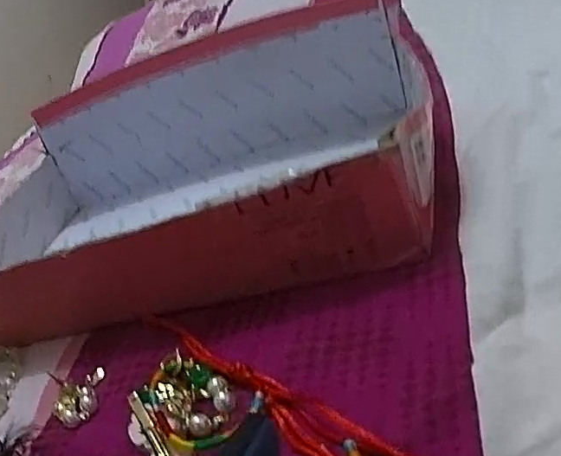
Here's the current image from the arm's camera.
* **distant one of the point at column 512, row 417, the point at column 463, row 105:** point at column 463, row 105
* **the point at column 349, row 314–the point at column 107, row 271 distance (cm):** 10.5
* **camera depth of the point at column 134, row 289 (cm):** 22.2
* **the point at column 512, row 417 / the point at column 337, row 427 distance (cm):** 4.9
* **the point at column 436, row 130 vs the point at column 349, row 314 nearer:** point at column 349, row 314
